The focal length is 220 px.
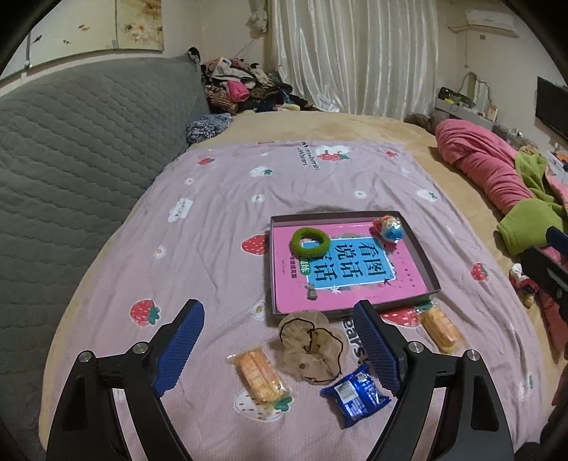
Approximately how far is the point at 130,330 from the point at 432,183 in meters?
0.91

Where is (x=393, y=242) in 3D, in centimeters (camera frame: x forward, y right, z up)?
(40.7, 23.1, 0.1)

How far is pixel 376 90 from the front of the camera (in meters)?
1.96

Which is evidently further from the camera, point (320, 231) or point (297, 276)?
point (320, 231)

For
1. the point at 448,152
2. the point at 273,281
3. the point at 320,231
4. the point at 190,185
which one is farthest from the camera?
the point at 448,152

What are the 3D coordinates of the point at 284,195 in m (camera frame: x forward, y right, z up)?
(0.550, 0.011, 0.121)

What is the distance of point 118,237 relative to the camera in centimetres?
47.4

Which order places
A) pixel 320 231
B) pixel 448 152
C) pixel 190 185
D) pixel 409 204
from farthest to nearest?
1. pixel 448 152
2. pixel 190 185
3. pixel 409 204
4. pixel 320 231

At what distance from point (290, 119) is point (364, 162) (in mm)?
739

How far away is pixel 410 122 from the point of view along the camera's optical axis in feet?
4.45

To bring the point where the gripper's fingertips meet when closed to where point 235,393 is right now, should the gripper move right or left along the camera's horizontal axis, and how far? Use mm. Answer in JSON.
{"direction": "left", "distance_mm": 60}

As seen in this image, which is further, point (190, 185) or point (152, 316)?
point (190, 185)

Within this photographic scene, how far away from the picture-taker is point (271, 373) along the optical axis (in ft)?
0.81

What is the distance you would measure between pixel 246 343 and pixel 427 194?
0.64 m

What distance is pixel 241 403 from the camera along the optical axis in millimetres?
229

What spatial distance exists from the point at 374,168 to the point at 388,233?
0.35 m

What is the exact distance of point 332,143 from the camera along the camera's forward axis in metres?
0.82

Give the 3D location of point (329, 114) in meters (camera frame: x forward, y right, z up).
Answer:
(1.289, 0.339, 0.876)

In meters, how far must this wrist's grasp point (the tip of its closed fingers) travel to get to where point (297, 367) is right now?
0.18

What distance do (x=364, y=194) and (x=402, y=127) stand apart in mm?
1078

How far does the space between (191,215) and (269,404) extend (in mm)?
449

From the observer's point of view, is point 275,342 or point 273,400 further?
point 275,342

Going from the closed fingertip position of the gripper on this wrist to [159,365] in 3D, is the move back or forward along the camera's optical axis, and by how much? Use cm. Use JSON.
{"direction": "back", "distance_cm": 6.9}

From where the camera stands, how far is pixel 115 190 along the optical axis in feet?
1.77

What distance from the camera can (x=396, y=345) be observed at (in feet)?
0.24

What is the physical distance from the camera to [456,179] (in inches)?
25.55

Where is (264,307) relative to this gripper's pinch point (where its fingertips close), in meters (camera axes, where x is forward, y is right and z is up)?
(0.215, -0.025, -0.071)
